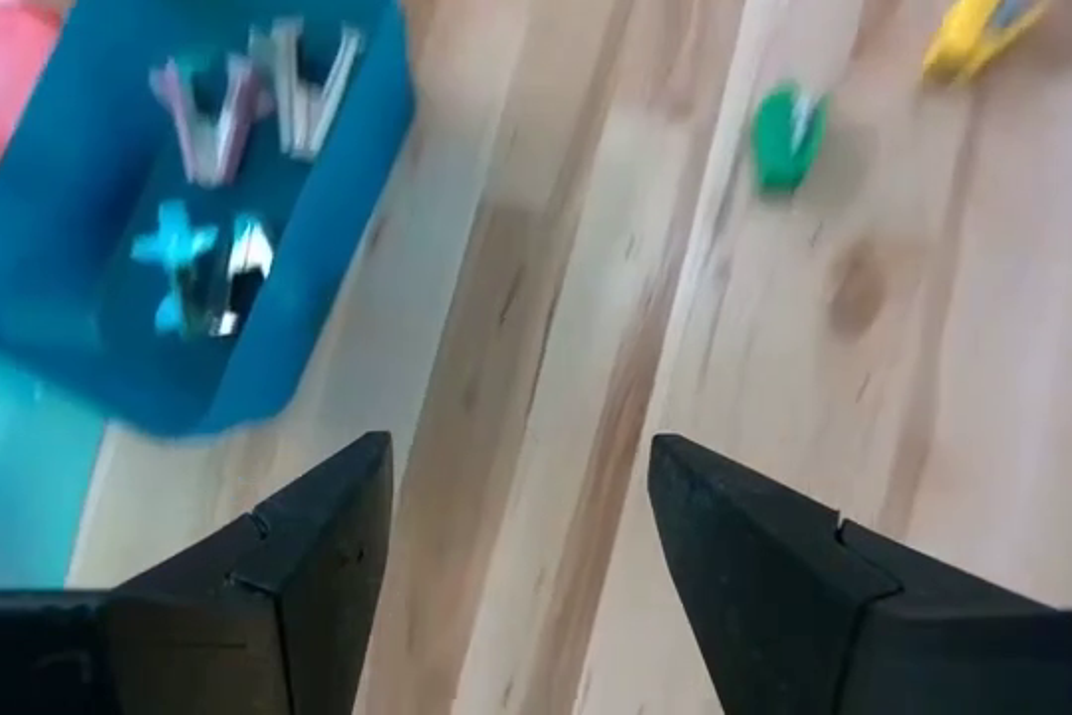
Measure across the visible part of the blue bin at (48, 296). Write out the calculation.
Physical size ≈ 13.8 cm
Edge pixels: (28, 109), (353, 253)
Size in the image = √((353 - 28)² + (253 - 109)²) = 355 px
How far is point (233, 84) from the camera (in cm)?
28.2
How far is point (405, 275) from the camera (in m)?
0.28
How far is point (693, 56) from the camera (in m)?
0.27
